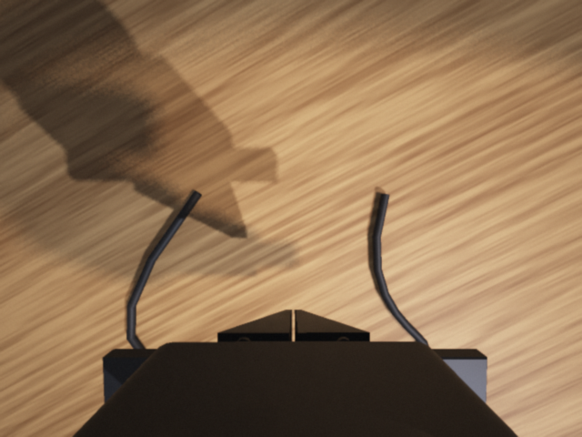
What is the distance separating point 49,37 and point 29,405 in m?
0.281

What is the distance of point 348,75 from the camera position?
16.8 cm

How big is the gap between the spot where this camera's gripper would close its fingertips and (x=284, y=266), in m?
0.047

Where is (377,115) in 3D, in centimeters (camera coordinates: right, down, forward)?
(6.1, -7.3, 17.0)

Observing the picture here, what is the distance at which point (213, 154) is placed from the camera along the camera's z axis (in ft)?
0.572

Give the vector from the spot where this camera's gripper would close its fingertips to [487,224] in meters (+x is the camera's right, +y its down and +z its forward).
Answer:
(0.141, -0.050, 0.037)

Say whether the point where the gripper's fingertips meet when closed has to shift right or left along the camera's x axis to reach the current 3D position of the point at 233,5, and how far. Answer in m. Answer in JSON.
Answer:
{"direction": "left", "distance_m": 0.042}

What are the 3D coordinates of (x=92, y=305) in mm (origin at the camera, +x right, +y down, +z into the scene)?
(-153, 67, 184)

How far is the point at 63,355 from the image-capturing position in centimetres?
18.8

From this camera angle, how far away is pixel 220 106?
0.564 feet

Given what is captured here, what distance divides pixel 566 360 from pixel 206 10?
36.5 cm

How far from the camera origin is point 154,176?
176 millimetres

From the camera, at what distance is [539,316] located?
177mm

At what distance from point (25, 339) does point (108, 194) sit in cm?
13.4

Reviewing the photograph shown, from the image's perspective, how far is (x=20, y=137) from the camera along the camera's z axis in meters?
0.177

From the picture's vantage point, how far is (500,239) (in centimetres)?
17.4

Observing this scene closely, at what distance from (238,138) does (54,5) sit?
16.0 centimetres

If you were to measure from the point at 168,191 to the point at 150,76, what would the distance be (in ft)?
0.270

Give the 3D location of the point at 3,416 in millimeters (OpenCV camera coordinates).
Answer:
(-231, 159, 193)

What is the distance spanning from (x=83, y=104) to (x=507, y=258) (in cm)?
32.8

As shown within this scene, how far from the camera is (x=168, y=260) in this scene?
18.0 cm
